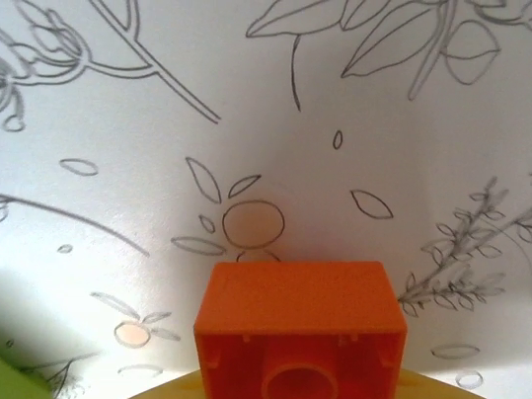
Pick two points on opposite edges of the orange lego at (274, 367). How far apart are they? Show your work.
Actual span ~ 3.2 cm
Endpoints: (201, 367), (399, 367)
Span in pixels = 399 - 201 = 198 px
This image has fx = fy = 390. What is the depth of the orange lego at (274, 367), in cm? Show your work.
Depth = focal length * actual span / span in pixels = 390 * 3.2 / 198 = 6.3 cm
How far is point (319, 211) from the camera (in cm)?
7.8
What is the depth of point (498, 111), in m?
0.069
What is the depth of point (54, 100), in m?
0.069
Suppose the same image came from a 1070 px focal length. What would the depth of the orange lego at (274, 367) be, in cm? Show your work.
Depth = focal length * actual span / span in pixels = 1070 * 3.2 / 198 = 17.3 cm
